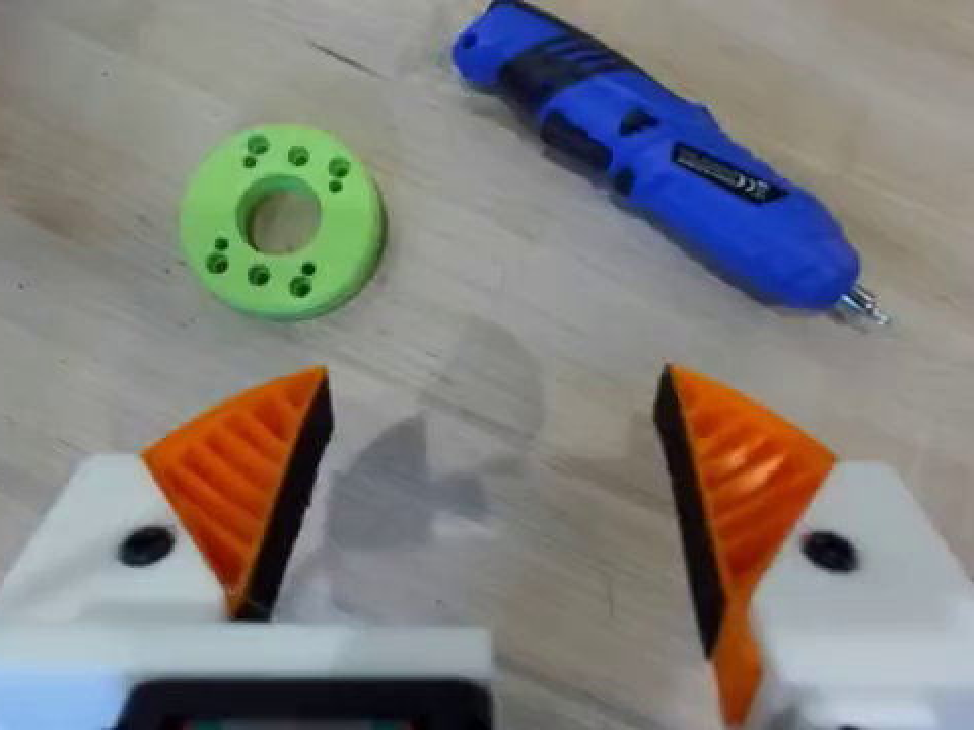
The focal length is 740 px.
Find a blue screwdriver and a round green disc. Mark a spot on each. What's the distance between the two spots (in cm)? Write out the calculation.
Blue screwdriver: at (642, 138), depth ~ 32.0 cm
Round green disc: at (293, 284), depth ~ 32.9 cm
Difference in the image plane ~ 16.5 cm
Depth difference = 32.9 - 32.0 = 0.9 cm
Straight-line distance = sqrt(difference in the image plane**2 + depth difference**2) = sqrt(16.5**2 + 0.9**2) = 16.5 cm
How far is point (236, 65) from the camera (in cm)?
36.3
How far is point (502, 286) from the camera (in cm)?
34.8
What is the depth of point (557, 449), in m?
0.337
